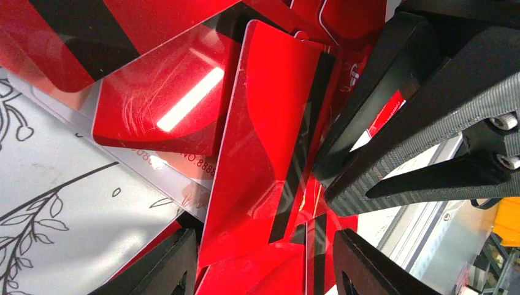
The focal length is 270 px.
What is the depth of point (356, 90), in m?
0.116
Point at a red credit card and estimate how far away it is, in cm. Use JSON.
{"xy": [287, 74], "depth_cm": 9.6}
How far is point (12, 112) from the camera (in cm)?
5.8
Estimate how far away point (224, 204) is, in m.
0.097
